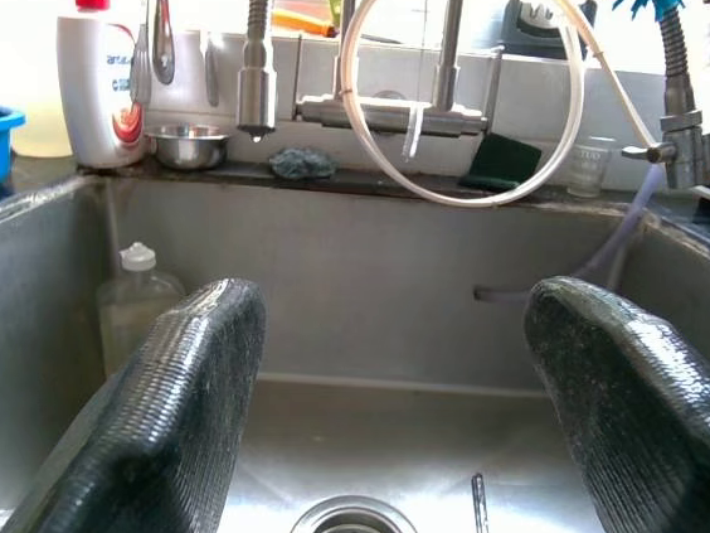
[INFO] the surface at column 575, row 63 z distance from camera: 19.5 inches
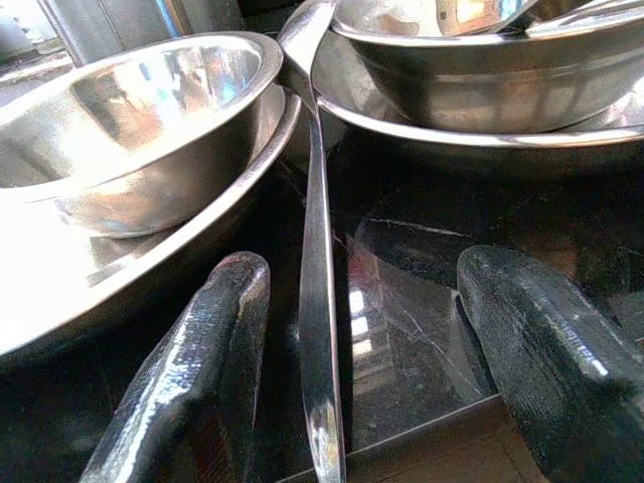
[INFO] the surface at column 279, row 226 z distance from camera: 5.9 inches
